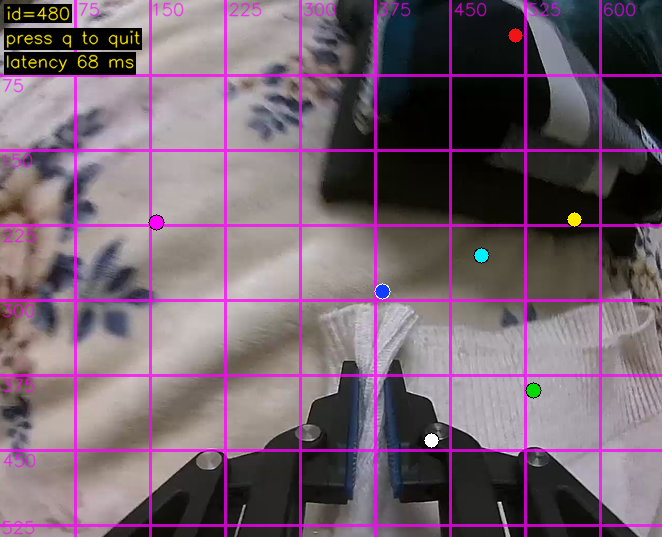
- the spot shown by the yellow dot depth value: 8.1in
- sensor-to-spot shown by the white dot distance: 2.8in
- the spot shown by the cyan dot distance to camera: 8.1in
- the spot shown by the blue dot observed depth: 7.0in
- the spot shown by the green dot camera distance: 5.9in
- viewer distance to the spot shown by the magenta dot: 6.4in
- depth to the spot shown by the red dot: 4.9in
